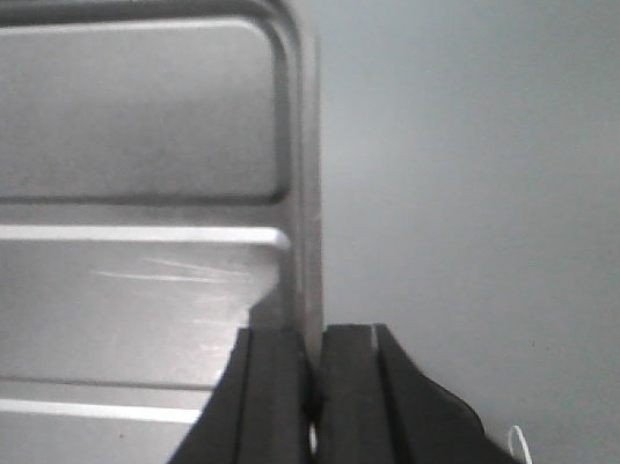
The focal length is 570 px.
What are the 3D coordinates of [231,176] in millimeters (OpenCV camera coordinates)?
(-16, -12, 119)

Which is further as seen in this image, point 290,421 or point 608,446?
point 608,446

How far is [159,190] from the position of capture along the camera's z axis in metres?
0.12

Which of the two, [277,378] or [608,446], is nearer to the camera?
[277,378]

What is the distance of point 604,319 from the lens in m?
0.92

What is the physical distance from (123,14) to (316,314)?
7.0 centimetres

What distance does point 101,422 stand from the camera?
0.486ft

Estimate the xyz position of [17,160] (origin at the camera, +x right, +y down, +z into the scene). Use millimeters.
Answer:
(-64, -16, 126)

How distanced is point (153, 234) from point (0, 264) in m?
0.04

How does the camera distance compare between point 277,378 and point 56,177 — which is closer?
point 277,378

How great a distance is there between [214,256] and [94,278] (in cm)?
3.0

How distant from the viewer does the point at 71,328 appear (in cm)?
14.0

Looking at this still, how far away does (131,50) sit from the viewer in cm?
11.3

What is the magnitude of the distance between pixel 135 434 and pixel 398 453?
0.09m

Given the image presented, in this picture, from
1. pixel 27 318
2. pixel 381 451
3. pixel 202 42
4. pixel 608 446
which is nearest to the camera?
pixel 381 451

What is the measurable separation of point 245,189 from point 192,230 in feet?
0.05

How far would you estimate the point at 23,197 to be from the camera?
130 mm

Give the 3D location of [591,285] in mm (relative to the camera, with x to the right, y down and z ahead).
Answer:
(443, 84, 917)

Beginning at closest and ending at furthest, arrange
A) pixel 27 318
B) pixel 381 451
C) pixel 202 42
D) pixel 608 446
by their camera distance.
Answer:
1. pixel 381 451
2. pixel 202 42
3. pixel 27 318
4. pixel 608 446

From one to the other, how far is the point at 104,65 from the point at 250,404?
0.07 m

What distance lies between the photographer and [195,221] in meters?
0.12

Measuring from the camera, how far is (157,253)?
12.9cm

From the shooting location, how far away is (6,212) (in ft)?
0.43
